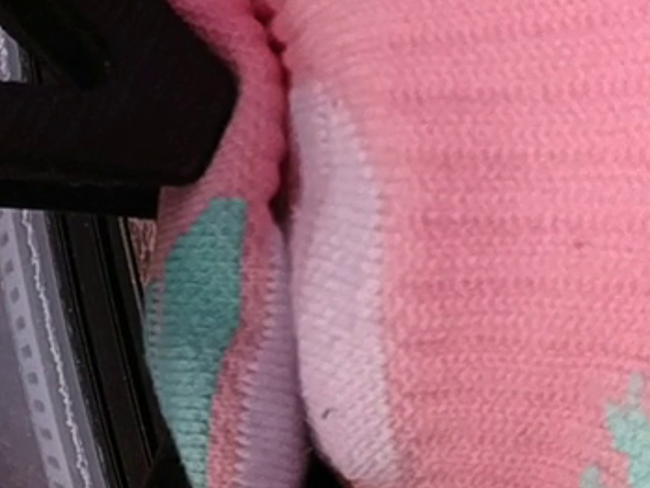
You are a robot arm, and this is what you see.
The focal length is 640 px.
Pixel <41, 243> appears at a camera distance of 18.7 cm.
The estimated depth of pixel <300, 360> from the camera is 6.6 cm.
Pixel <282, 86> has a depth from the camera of 7.6 cm.
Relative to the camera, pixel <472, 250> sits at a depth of 5.4 cm.
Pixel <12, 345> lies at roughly 23.9 cm from the camera.
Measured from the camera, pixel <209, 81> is 7.1 cm away.
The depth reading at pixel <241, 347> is 6.6 cm.
